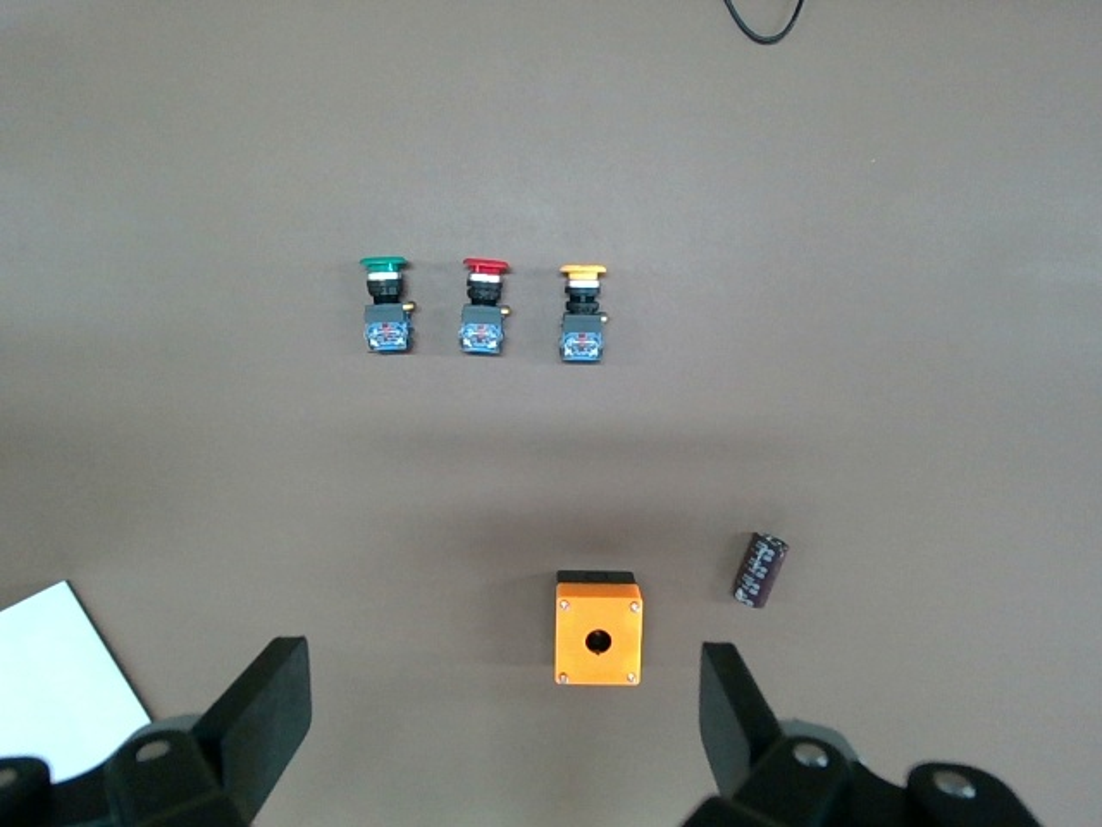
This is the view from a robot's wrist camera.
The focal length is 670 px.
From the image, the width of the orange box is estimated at 0.071 metres.
